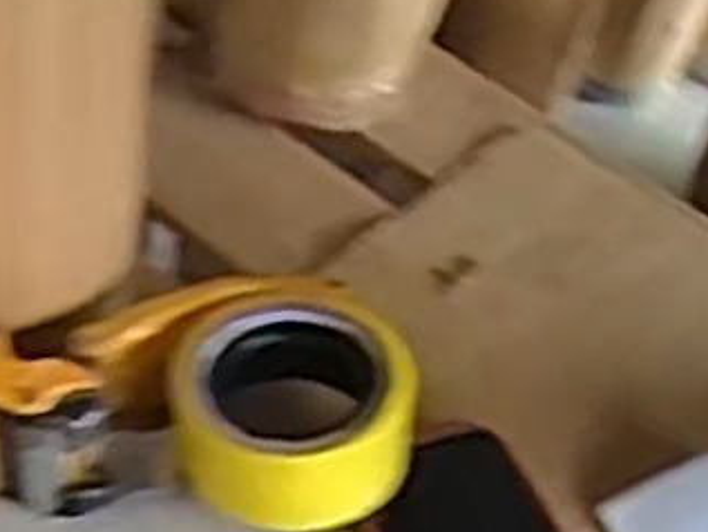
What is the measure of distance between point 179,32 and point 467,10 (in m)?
0.359

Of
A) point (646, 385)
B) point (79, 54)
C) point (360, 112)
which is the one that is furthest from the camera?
point (360, 112)

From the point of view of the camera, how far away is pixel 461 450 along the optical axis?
2.185 feet

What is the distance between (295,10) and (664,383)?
25.0cm

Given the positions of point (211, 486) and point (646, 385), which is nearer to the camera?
point (211, 486)

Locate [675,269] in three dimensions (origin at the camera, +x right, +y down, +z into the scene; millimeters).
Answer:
(158, 2, 785)

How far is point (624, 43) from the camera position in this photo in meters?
1.291

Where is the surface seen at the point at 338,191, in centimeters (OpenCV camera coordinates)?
(-0.8, -3.8, 80.6)

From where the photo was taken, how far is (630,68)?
133.0cm

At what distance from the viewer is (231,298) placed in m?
0.679

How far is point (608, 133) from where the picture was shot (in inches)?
50.66

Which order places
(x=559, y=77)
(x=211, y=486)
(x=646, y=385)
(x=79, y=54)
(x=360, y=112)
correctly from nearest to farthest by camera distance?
(x=79, y=54), (x=211, y=486), (x=646, y=385), (x=360, y=112), (x=559, y=77)

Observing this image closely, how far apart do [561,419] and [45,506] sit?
0.231 metres

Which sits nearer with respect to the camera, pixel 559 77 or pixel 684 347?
pixel 684 347

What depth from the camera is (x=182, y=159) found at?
817 millimetres

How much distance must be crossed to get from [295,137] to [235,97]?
4.0 centimetres

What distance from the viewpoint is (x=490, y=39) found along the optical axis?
121.0 cm

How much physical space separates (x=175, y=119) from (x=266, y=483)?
0.900 ft

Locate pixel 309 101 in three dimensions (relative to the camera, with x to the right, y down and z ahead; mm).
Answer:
(-23, -84, 812)

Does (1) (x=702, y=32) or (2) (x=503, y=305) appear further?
(1) (x=702, y=32)

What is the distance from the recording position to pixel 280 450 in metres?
0.631

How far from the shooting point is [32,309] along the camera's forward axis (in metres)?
0.637

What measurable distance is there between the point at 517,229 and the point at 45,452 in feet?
0.957
